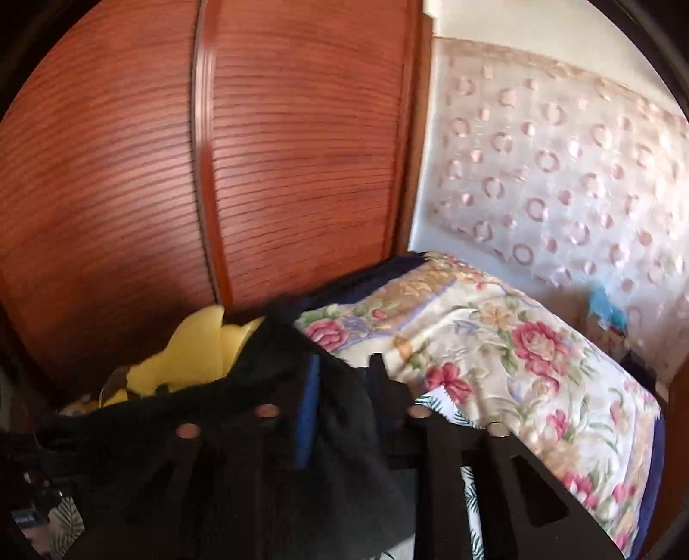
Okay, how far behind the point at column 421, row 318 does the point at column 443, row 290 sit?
12.4 centimeters.
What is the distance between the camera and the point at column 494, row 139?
124.8 centimeters.
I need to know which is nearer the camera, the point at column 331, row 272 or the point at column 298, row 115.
The point at column 298, row 115.
